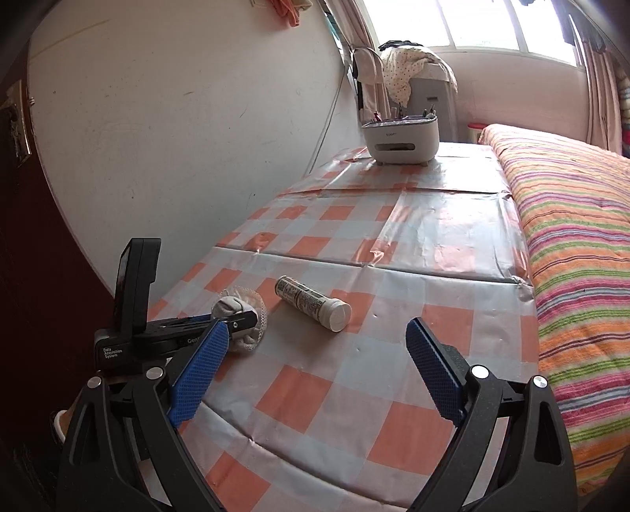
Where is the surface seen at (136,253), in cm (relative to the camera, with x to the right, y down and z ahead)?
(-14.4, -0.4, 15.6)

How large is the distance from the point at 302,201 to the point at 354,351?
0.410 meters

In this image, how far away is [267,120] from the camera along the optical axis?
31.05 inches

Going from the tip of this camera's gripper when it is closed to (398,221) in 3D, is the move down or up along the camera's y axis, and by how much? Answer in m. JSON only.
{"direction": "up", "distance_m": 0.098}

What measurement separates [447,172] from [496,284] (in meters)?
0.369

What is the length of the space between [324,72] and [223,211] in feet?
3.068

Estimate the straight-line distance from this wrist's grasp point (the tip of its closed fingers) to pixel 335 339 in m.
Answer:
0.120

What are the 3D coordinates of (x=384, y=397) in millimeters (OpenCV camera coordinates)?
(57, 117, 174)

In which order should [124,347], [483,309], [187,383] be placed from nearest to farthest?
[187,383]
[124,347]
[483,309]

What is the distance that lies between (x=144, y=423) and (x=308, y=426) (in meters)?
0.164

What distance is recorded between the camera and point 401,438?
0.460 feet

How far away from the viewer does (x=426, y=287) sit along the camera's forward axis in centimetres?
25.6

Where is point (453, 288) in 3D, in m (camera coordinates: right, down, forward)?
(0.155, 0.034, 0.242)

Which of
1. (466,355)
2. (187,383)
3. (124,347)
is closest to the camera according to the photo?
(187,383)

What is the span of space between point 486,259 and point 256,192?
2.426ft

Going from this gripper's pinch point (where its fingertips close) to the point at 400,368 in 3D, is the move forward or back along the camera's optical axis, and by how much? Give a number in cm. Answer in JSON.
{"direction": "forward", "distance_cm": 6.2}

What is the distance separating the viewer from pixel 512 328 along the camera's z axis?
0.174 metres

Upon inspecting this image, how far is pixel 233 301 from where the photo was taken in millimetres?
264

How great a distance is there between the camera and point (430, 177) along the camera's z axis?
0.483 metres

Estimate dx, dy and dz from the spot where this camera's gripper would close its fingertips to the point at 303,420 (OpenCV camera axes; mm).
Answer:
(-12, 103, 46)

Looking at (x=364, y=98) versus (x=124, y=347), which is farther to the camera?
(x=364, y=98)

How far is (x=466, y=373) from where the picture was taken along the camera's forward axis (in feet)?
0.223

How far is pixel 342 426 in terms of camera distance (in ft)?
0.535

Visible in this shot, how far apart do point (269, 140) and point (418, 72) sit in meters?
1.377

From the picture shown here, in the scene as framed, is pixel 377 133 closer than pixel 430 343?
No

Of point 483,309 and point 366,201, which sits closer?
point 483,309

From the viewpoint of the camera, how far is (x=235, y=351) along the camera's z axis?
257 millimetres
